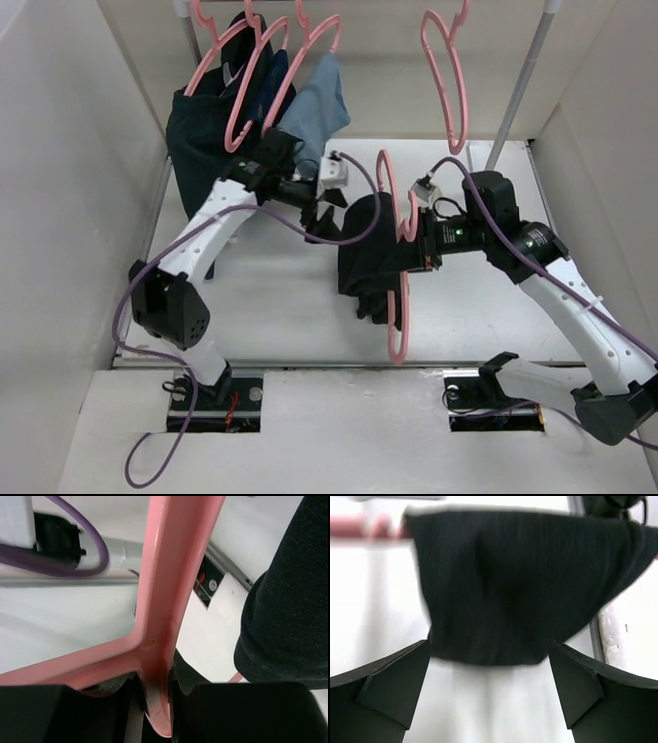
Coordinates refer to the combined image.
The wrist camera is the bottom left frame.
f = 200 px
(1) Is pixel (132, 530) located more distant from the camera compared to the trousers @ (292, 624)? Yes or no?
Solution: yes
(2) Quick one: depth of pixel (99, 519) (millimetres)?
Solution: 666 millimetres
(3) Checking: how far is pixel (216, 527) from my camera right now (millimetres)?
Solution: 516 millimetres
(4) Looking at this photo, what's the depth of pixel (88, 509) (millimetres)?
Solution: 627 millimetres
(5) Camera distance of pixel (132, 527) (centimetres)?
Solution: 73.5 centimetres
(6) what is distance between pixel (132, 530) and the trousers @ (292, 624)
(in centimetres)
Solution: 72.9 centimetres
